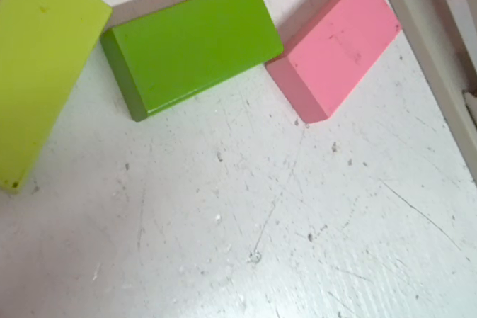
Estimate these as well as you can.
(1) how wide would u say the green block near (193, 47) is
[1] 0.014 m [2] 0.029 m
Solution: 2
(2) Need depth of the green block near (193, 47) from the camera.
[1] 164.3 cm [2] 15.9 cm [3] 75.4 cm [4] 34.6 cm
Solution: 2
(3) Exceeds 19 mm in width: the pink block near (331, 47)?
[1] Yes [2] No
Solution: 1
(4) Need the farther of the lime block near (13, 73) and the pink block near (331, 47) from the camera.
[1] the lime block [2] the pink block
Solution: 2
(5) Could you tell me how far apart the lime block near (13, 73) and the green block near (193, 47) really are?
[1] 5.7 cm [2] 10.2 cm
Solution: 1
